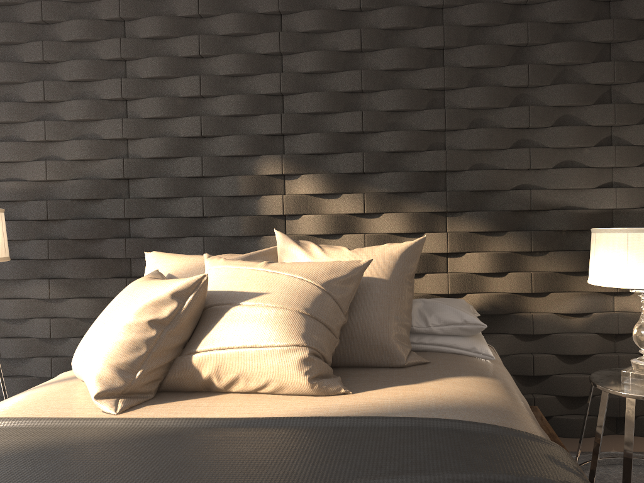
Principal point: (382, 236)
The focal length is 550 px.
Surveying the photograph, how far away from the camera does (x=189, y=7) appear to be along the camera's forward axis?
2.73m

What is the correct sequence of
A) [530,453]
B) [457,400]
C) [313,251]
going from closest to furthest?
[530,453] → [457,400] → [313,251]

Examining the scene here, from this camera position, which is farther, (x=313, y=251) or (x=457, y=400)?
(x=313, y=251)

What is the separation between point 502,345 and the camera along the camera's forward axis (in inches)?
105

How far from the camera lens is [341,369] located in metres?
1.97

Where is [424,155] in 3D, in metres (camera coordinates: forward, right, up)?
(2.69, 0.20, 0.39)

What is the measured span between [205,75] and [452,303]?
1.66 m

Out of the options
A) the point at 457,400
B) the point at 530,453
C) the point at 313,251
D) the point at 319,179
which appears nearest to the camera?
the point at 530,453

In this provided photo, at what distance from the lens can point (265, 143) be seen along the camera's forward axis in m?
2.74

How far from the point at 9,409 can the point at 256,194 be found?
140 cm

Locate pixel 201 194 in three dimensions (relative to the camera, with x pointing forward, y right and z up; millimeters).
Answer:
(2777, -910, 211)

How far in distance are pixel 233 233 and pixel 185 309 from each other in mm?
1070

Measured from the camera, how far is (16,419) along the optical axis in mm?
1415

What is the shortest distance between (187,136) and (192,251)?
1.87 feet

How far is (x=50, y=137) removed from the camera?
9.11 feet

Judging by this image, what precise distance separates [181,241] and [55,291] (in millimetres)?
691

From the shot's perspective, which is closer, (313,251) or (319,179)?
(313,251)

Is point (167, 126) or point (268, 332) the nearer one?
point (268, 332)

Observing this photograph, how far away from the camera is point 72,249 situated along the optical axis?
9.18ft

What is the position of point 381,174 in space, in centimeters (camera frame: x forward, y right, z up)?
(271, -1, 30)

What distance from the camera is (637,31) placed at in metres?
2.63

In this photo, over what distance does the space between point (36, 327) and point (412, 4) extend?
97.7 inches

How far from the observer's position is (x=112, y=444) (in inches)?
49.9
